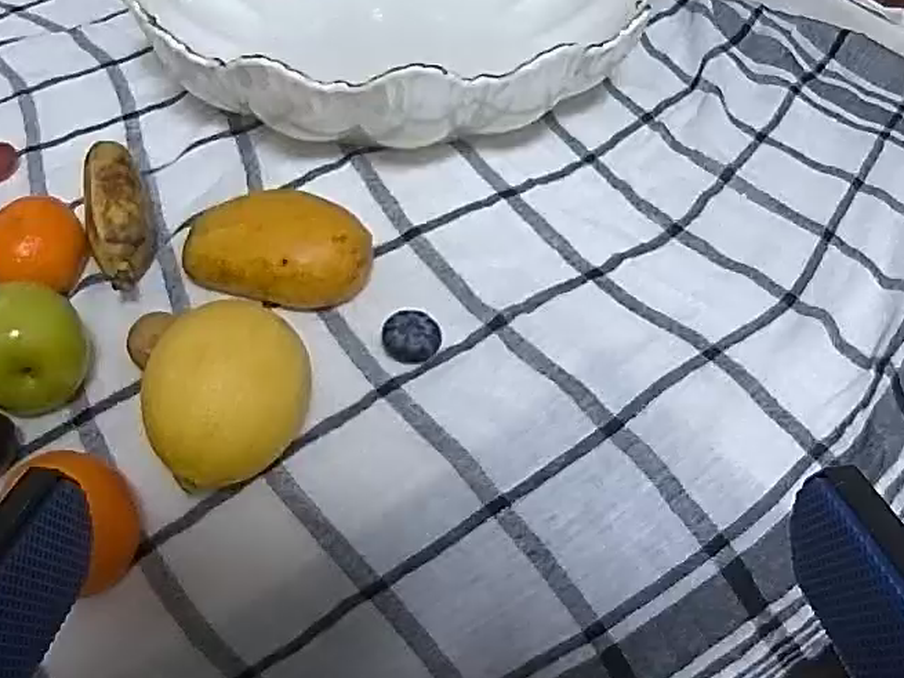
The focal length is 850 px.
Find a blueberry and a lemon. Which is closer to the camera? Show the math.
Blueberry: pixel (407, 336), depth ≈ 31.1 cm
Lemon: pixel (231, 367), depth ≈ 25.3 cm
Comparison: 25.3 < 31.1
Answer: lemon
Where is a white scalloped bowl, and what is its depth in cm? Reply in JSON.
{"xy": [384, 6], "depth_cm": 52.3}
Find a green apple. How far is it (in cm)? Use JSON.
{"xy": [24, 343], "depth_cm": 26.7}
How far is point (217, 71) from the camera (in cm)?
35.7
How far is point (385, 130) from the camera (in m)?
0.374
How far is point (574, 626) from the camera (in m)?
0.270
